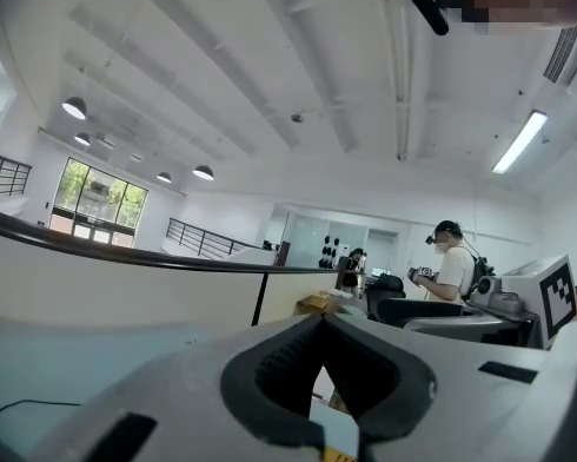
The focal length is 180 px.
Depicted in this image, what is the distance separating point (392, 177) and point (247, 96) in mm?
3224

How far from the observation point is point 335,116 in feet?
8.869

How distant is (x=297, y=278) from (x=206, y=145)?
17.485 feet

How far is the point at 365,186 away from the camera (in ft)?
10.729

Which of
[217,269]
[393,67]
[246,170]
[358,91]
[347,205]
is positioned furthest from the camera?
[246,170]

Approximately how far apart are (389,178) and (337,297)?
2.541 metres

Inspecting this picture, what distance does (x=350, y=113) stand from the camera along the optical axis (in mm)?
2614

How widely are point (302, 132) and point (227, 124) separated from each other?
6.262ft

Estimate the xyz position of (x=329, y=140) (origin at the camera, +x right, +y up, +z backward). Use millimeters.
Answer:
(863, 2029, -3609)

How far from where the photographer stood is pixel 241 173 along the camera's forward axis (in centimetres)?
520.6

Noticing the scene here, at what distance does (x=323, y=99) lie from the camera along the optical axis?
7.831 ft

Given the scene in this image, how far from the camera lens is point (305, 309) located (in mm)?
1687

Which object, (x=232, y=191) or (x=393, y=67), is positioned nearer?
(x=393, y=67)

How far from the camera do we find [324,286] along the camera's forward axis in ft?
7.187

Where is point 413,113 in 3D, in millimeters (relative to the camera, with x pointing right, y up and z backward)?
(1769, 1738, -1876)

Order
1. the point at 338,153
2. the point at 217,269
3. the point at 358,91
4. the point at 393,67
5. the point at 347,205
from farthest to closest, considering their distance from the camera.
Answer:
the point at 338,153 → the point at 347,205 → the point at 358,91 → the point at 393,67 → the point at 217,269

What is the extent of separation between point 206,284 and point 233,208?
4.649m

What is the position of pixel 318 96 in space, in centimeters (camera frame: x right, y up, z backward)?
(40.1, 210.9, -231.9)

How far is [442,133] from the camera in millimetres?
1962

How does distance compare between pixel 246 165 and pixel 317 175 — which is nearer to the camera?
pixel 317 175

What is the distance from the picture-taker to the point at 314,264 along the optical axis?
205.78 inches

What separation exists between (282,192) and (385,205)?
242.1cm

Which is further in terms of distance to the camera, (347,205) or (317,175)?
(317,175)
